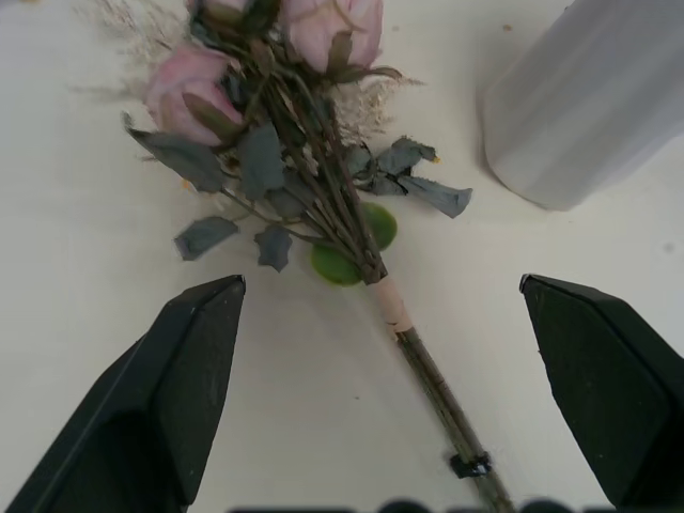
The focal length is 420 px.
Guess how far the pale binding at (391, 305) is from the lens.
Answer:
The picture puts the pale binding at (391, 305) at a depth of 18.6 centimetres.
From the camera's point of view, is the surface at (336, 367) or the surface at (187, 311) farther away?
Answer:
Looking at the surface at (187, 311) and the surface at (336, 367), the one further back is the surface at (336, 367).
Measure how far the surface at (263, 74) and the pale binding at (391, 305) are from each other.
Answer:
The real-world distance between the surface at (263, 74) and the pale binding at (391, 305) is approximately 10.9 centimetres.
